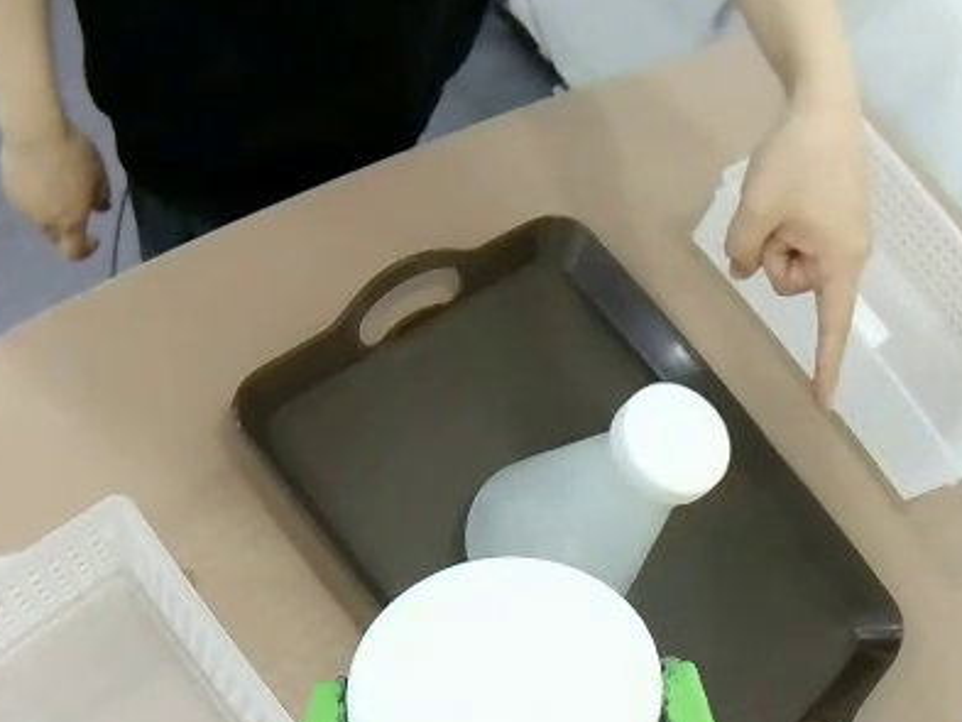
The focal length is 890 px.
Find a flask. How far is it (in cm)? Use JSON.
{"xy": [600, 498], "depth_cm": 40.0}
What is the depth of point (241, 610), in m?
0.469
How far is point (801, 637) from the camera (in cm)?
56.3
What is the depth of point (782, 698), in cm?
54.2
